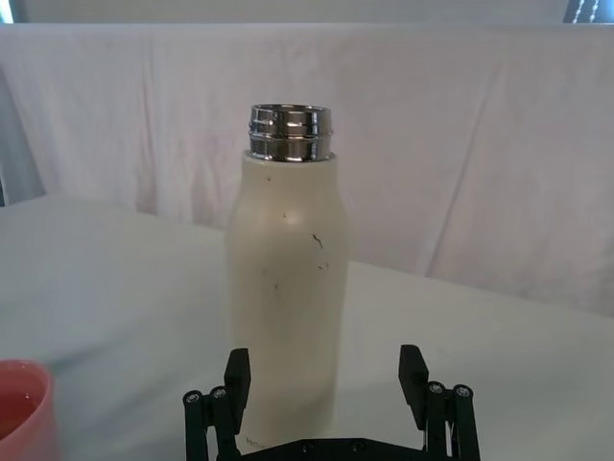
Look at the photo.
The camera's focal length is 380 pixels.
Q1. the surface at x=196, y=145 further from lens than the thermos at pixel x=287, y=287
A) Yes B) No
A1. A

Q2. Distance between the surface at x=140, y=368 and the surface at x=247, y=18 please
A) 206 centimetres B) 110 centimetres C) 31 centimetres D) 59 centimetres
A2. D

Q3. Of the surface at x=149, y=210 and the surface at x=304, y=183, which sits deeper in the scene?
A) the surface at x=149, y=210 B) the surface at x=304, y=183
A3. A

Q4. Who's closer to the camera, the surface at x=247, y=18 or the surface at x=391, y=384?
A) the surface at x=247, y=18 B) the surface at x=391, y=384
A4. B

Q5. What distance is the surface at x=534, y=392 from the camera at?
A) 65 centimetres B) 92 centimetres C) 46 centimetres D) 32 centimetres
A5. D

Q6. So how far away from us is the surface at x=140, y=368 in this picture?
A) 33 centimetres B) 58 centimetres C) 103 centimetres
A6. A

